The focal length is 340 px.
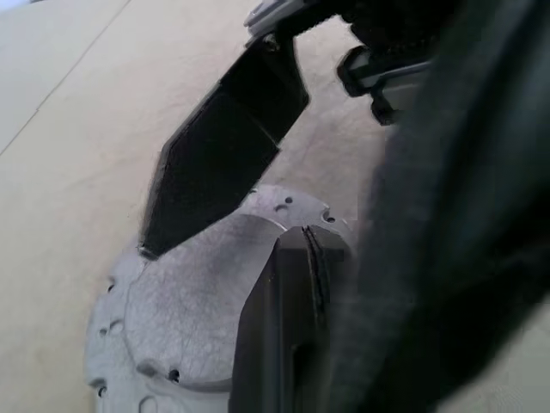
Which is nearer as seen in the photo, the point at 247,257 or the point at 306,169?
the point at 247,257

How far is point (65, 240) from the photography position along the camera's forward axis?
0.189 metres

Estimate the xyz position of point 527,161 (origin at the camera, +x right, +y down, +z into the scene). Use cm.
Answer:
(5.0, -0.9, 6.8)

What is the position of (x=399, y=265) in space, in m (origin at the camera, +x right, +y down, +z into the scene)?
(0.027, 0.013, 0.077)

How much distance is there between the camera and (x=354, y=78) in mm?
119

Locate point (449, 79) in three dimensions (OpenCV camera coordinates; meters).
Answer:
(0.036, -0.027, 0.072)

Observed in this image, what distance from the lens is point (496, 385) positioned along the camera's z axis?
0.102 m

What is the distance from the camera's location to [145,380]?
0.114 meters

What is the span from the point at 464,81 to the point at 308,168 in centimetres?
10.9

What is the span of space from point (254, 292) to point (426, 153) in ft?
0.159

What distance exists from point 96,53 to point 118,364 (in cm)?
33.0

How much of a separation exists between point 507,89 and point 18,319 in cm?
21.3

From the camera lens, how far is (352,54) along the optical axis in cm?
12.0

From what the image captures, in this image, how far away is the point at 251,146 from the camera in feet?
0.362

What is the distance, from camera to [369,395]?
63 millimetres

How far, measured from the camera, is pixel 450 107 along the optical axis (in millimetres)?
72

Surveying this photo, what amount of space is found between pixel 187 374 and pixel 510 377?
0.101 m

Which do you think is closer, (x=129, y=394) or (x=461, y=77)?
(x=461, y=77)

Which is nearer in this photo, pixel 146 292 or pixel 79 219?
pixel 146 292

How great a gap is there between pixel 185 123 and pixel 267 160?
0.096 ft

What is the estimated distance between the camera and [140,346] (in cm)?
11.9

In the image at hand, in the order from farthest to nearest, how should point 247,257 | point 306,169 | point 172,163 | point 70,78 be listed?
point 70,78 → point 306,169 → point 247,257 → point 172,163

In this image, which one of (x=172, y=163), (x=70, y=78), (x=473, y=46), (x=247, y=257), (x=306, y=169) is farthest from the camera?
(x=70, y=78)
